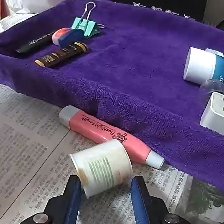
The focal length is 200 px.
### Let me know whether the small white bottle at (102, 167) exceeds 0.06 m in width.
No.

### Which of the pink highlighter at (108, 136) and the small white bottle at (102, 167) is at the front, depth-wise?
The small white bottle.

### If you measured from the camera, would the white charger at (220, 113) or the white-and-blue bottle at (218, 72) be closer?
The white charger.

